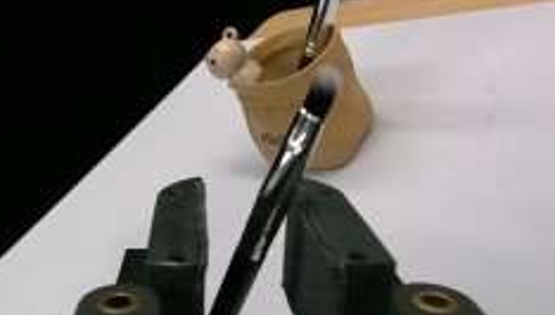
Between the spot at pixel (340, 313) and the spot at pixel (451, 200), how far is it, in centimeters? Around 22.8 cm, point to point.
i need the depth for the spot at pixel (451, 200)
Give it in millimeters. Around 292 mm.
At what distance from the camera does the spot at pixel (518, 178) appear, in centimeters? It's roughly 28.5 cm from the lens.
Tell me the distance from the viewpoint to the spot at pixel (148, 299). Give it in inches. I'd estimate 2.7 in.
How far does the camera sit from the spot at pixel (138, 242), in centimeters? Around 38.3 cm.
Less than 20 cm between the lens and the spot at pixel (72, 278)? Nope.
